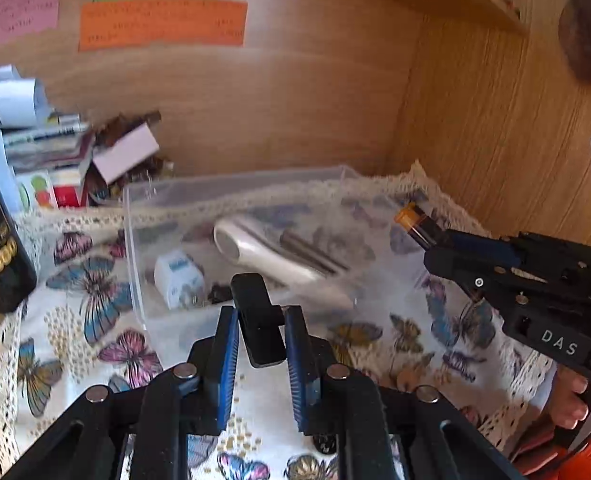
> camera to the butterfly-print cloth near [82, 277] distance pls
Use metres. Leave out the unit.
0.211
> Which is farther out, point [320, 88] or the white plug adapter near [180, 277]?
point [320, 88]
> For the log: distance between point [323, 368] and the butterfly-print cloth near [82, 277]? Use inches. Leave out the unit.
9.4
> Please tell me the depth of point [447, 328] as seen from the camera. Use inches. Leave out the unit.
10.6
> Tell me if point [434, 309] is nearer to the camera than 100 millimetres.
Nope.
